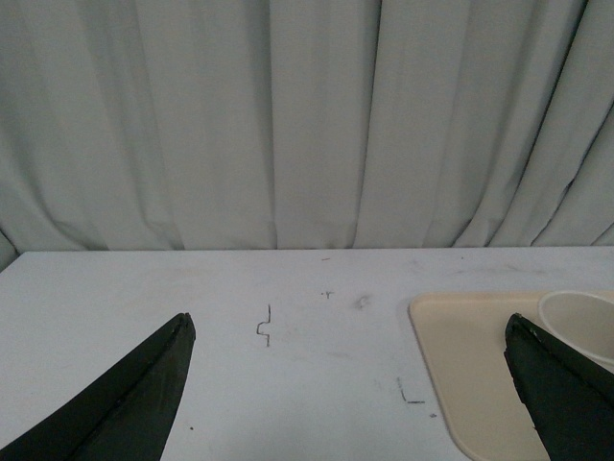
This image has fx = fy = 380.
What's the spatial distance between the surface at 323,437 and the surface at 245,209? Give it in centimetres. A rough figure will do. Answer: approx. 32 centimetres
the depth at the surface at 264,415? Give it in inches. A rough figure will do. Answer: approx. 14 inches
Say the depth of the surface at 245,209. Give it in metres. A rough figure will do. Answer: approx. 0.54 metres
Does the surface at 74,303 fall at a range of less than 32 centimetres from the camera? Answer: no
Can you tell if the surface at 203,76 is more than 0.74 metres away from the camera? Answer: no
